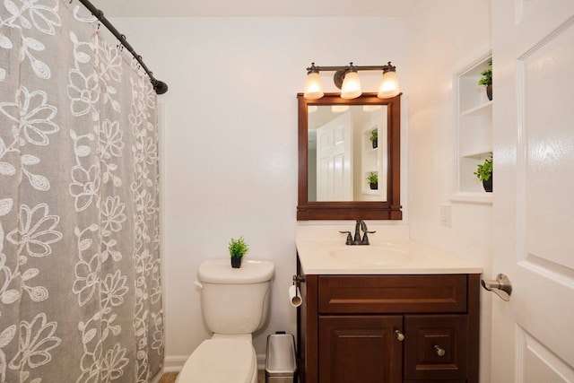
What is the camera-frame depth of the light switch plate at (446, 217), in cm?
119.9
